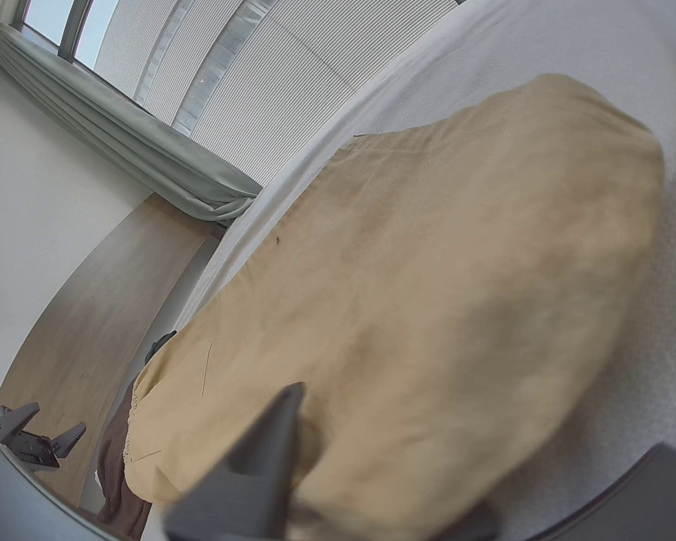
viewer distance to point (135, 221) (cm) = 90.0
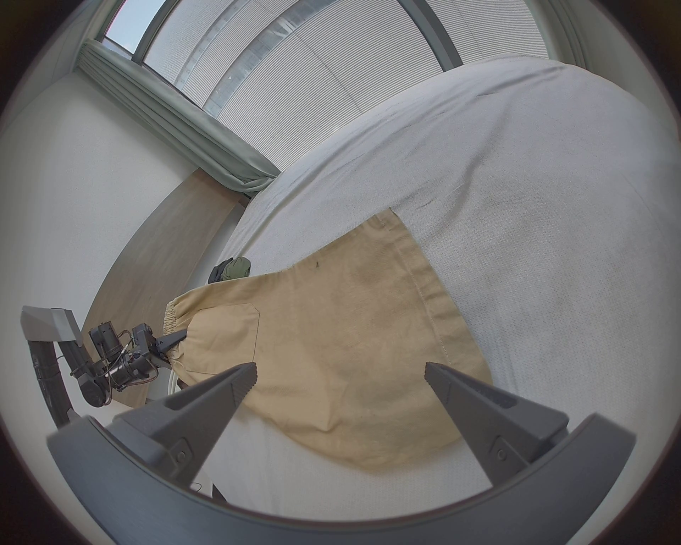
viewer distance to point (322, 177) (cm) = 50.4
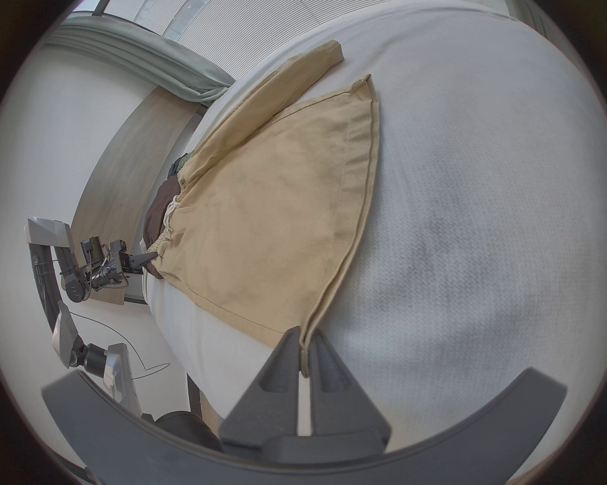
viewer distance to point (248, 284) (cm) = 13.3
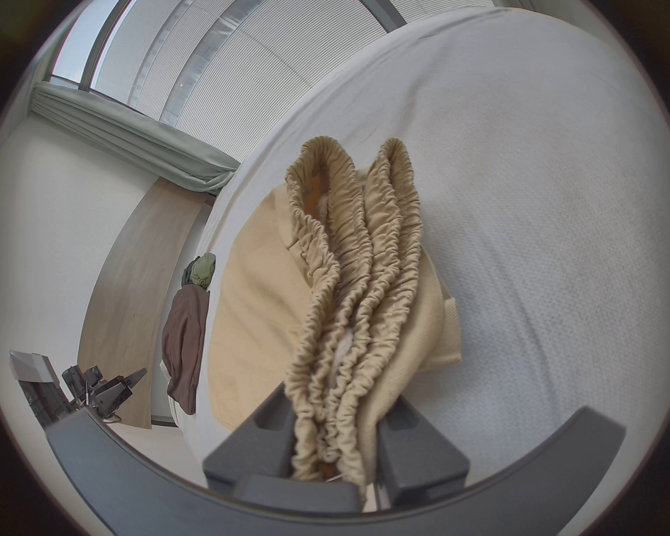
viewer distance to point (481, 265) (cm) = 7.0
